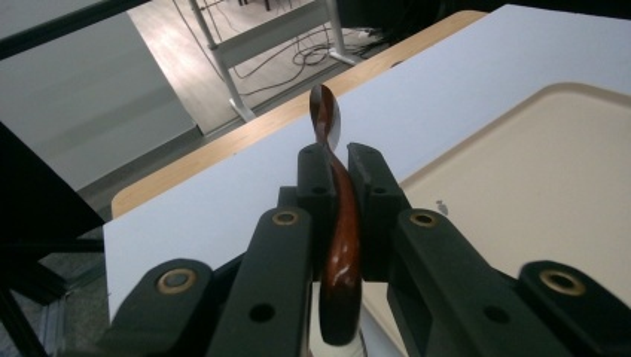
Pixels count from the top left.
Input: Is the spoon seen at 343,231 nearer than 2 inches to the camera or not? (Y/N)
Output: N
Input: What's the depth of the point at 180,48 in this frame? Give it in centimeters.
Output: Approximately 326.1 centimeters
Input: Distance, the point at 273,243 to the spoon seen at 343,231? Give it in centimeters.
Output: Approximately 2.3 centimeters
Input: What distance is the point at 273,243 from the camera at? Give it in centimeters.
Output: Approximately 6.9 centimeters
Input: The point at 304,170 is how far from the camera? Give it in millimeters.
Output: Approximately 100 millimeters
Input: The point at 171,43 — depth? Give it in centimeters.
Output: Approximately 346.3 centimeters
